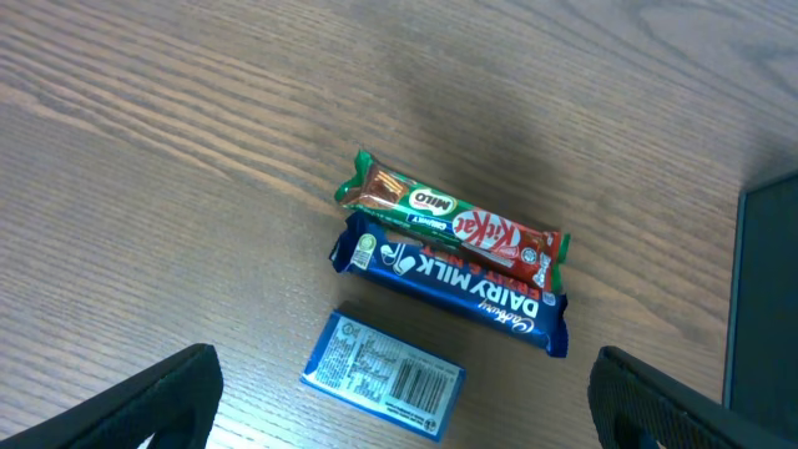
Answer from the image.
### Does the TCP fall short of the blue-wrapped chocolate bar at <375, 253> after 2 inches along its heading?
Yep.

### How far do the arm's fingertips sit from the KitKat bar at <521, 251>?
6.1 inches.

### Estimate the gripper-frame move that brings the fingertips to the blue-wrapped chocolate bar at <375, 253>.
0.6 inches to the left, 1.7 inches down and 4.9 inches forward.

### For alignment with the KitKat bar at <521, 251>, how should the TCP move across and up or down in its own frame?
2.7 inches to the right and 1.8 inches down.

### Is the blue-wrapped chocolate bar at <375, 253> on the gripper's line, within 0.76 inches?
Nope.

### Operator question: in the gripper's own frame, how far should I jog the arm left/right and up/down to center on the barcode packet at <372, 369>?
0.6 inches to the left and 3.2 inches down.

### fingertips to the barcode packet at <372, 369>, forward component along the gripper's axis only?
3.1 inches.

